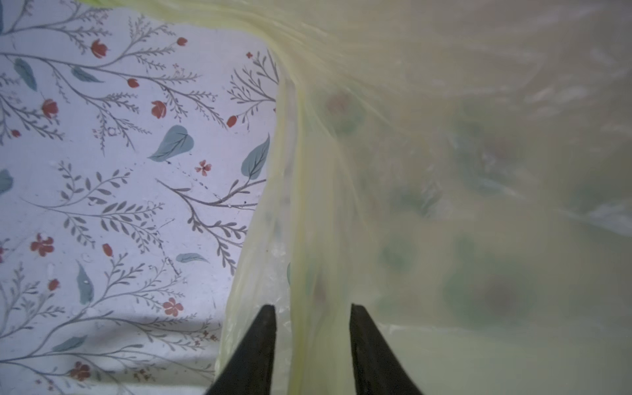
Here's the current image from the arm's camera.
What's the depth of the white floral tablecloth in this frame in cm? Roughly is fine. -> Roughly 16 centimetres.
